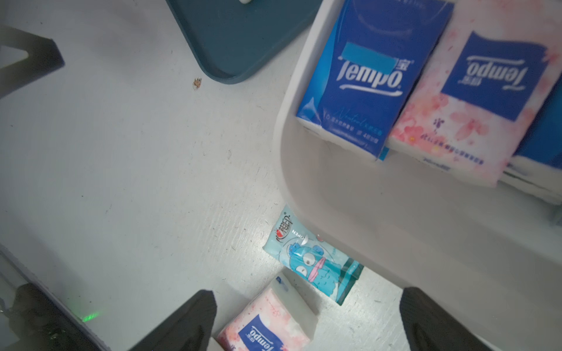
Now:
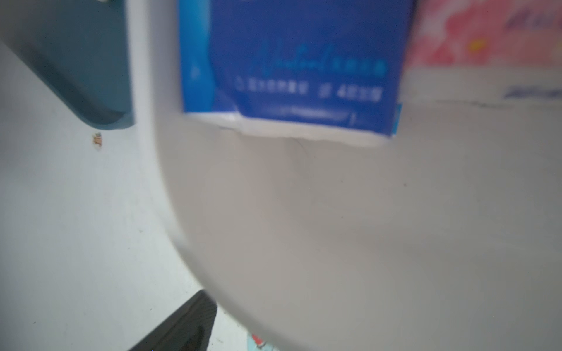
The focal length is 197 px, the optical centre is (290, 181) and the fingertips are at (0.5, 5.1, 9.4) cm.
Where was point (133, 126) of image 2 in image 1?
[229, 85]
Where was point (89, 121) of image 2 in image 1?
[205, 71]
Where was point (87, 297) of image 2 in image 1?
[139, 188]
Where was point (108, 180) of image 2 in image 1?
[193, 112]
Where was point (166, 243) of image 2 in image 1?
[220, 169]
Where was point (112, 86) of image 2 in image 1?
[227, 54]
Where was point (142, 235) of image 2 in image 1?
[203, 158]
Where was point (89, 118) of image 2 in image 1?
[206, 69]
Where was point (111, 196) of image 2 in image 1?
[190, 123]
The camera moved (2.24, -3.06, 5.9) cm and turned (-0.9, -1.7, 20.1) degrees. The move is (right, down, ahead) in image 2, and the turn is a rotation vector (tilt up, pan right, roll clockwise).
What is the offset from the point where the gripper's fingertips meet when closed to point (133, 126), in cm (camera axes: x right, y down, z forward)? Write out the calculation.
Same point in image 1: (229, 85)
Lens distortion: small
Without the rotation = (229, 85) rotated by (0.9, 1.7, -20.1) degrees = (205, 108)
Parallax in x = 205 − 133 = 72 px
Pixels from centre = 205 − 290 = -85 px
Depth = (focal length × move right − pixels from centre × move ahead) ÷ parallax = (197 × 2.24 − (-85) × 5.9) ÷ 72 = (441.28 − (-501.5)) ÷ 72 = 942.78 ÷ 72 = 13.1 cm
Right of the camera ≈ -10.6 cm
Down from the camera ≈ -3.4 cm
Offset = (right, down, depth) − fingertips = (-10.6, -3.4, 13.1) − (0.5, 5.1, 9.4) = (-11.1, -8.5, 3.7) cm
Is that point where the fingertips would close? no
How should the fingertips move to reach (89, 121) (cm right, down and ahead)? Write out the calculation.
Same point in image 1: (205, 71)
Lens distortion: small
Without the rotation = (205, 71) rotated by (0.9, 1.7, -20.1) degrees = (178, 103)
Parallax in x = 178 − 89 = 89 px
Pixels from centre = 178 − 290 = -112 px
Depth = (focal length × move right − pixels from centre × move ahead) ÷ parallax = (197 × 2.24 − (-112) × 5.9) ÷ 89 = (441.28 − (-660.8)) ÷ 89 = 1102.08 ÷ 89 = 12.4 cm
Right of the camera ≈ -12.8 cm
Down from the camera ≈ -3.5 cm
Offset = (right, down, depth) − fingertips = (-12.8, -3.5, 12.4) − (0.5, 5.1, 9.4) = (-13.3, -8.6, 3.0) cm
Is that point where the fingertips would close? no
